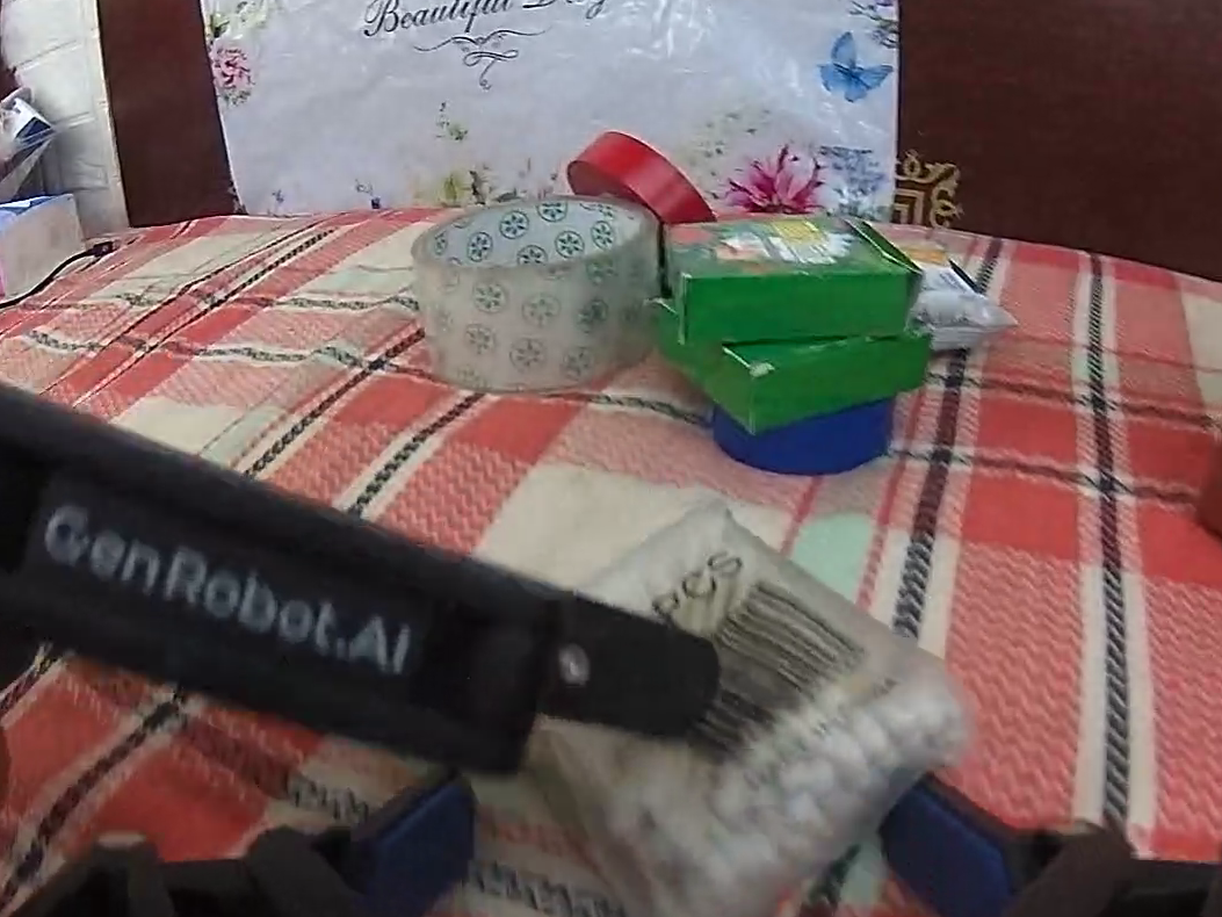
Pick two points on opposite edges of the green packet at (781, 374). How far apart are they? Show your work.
True size ≈ 6.7 cm
Endpoints: (671, 361), (909, 389)
Size in the image = √((909 - 671)² + (389 - 361)²) = 240 px
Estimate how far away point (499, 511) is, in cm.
22.2
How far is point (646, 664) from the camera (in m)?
0.11
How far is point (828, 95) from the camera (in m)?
0.39
